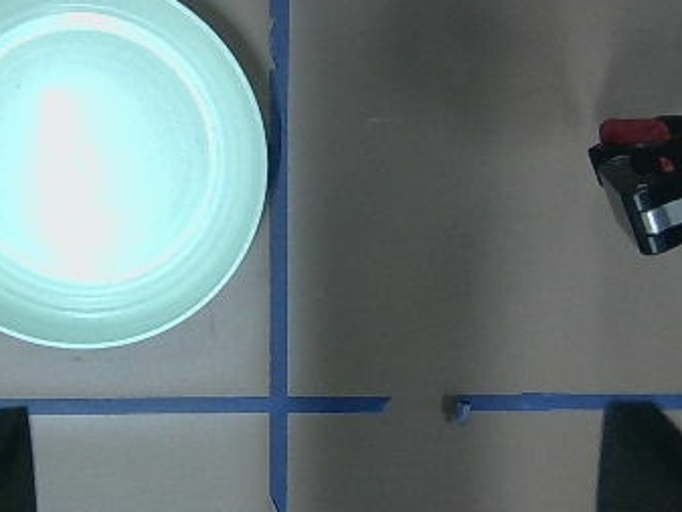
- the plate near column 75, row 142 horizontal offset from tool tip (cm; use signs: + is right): -11
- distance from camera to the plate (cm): 49
